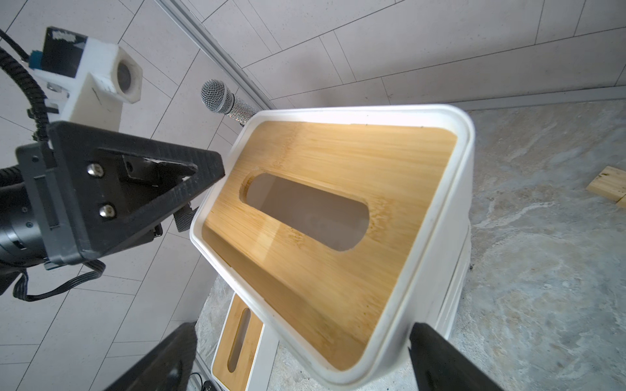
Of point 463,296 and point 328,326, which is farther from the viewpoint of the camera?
point 463,296

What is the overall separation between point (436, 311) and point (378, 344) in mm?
84

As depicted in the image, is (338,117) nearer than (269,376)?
Yes

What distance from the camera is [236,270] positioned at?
0.463 ft

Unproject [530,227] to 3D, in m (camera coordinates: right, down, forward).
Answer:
(0.327, 0.027, 0.313)

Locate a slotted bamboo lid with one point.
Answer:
[338, 209]

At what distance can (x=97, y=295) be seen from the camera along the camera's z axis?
546 millimetres

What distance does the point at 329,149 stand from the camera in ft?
0.481

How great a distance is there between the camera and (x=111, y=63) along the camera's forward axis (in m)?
0.162

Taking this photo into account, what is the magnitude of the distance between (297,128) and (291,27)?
1.376ft

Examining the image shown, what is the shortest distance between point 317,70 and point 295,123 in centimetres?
44.1

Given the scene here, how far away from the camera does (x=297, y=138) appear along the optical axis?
0.167 m

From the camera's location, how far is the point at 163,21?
0.534 meters

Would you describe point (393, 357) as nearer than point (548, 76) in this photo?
Yes

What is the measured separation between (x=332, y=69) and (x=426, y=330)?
554 millimetres

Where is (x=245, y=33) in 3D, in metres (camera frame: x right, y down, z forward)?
(-0.140, -0.393, 0.530)

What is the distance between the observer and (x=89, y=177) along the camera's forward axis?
0.125m

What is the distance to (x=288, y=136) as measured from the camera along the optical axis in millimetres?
174
